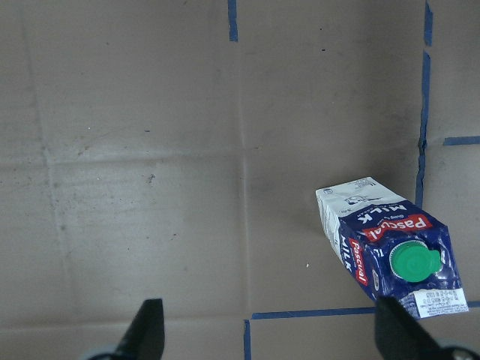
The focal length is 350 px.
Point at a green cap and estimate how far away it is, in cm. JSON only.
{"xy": [414, 262], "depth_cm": 27.7}
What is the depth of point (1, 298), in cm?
49.0
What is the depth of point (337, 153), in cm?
45.4
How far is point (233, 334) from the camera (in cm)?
50.6
